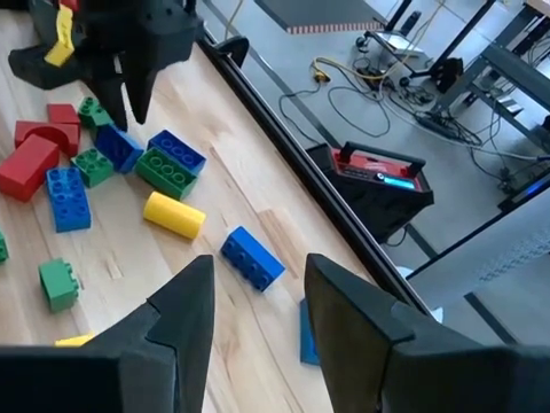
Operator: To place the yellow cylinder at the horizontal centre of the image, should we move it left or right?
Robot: right
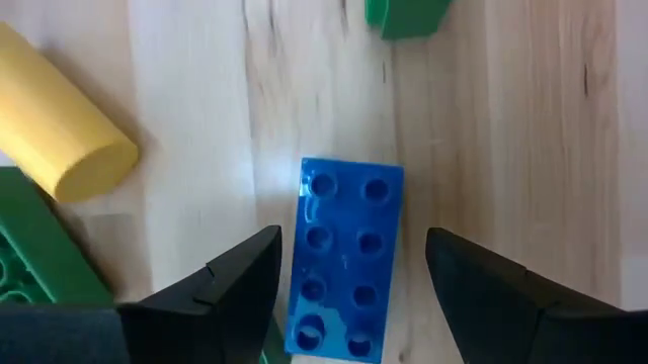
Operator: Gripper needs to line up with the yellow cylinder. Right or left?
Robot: left
